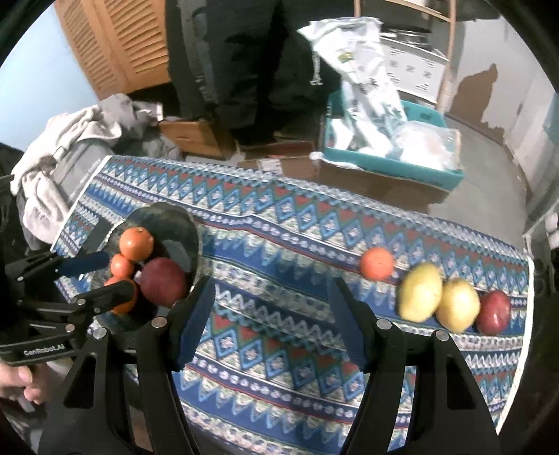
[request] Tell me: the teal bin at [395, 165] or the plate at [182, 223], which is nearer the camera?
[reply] The plate
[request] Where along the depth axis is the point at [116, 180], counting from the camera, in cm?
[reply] Approx. 44.7 cm
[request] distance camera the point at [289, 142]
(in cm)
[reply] Approx. 77.2 cm
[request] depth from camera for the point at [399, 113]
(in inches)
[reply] Approx. 17.2 in
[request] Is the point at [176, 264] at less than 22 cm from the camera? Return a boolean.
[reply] False
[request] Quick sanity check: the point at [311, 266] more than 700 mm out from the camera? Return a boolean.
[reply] False
